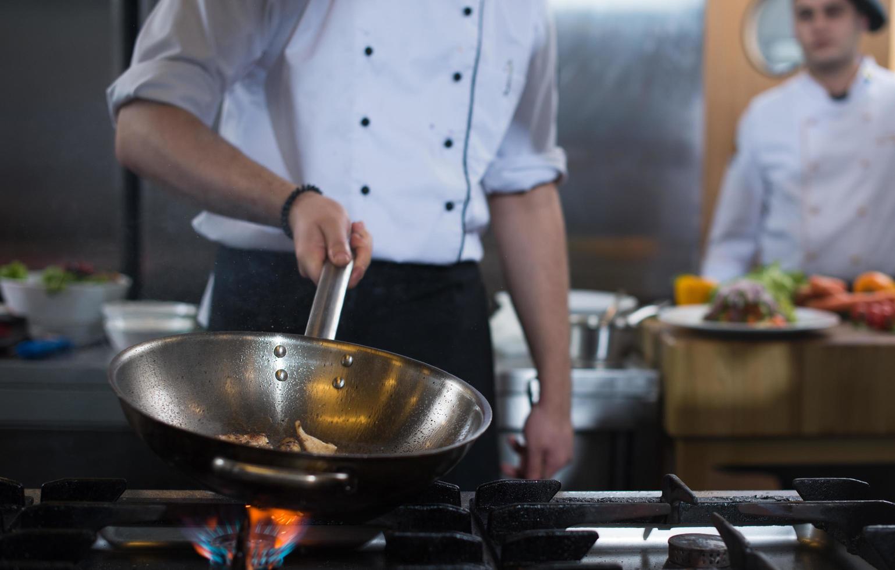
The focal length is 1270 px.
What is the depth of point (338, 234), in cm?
117.0
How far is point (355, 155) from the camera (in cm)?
141.8
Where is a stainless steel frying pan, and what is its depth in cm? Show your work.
Location: (311, 390)
Endpoints: (112, 387), (477, 436)
Size in pixels = √((477 − 112)² + (436 − 387)²) = 368 px
Actual size ≈ 32.6 cm
Distance = focal length × actual size ÷ size in pixels = 1270 × 32.6 ÷ 368 = 112.5 cm
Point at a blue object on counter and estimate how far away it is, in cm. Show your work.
Location: (41, 347)
Endpoints: (15, 352), (71, 343)
Size in pixels = √((71 − 15)² + (352 − 343)²) = 57 px
Actual size ≈ 8.7 cm
Distance = focal length × actual size ÷ size in pixels = 1270 × 8.7 ÷ 57 = 193.8 cm
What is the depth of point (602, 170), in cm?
299.5
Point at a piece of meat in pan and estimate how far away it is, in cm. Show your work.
Location: (247, 440)
Endpoints: (217, 436), (269, 442)
Size in pixels = √((269 − 217)² + (442 − 436)²) = 52 px
Actual size ≈ 4.5 cm
Distance = focal length × actual size ÷ size in pixels = 1270 × 4.5 ÷ 52 = 109.9 cm
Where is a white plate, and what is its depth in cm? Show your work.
Location: (700, 321)
Endpoints: (659, 320), (838, 323)
Size in pixels = √((838 − 659)² + (323 − 320)²) = 179 px
Actual size ≈ 32.6 cm
Distance = focal length × actual size ÷ size in pixels = 1270 × 32.6 ÷ 179 = 231.3 cm
